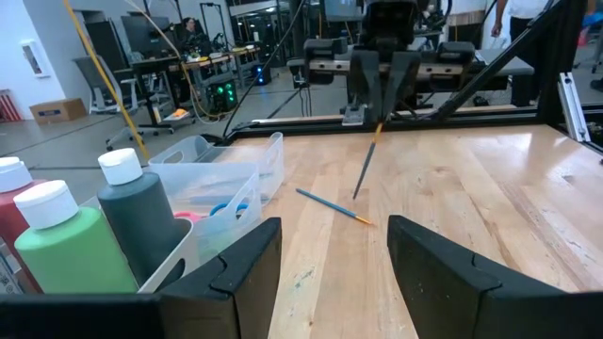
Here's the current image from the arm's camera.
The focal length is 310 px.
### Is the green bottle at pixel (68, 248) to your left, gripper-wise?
yep

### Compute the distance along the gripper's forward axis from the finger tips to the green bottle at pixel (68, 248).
0.067 m

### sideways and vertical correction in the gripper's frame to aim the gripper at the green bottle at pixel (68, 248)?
left 0.160 m, down 0.055 m

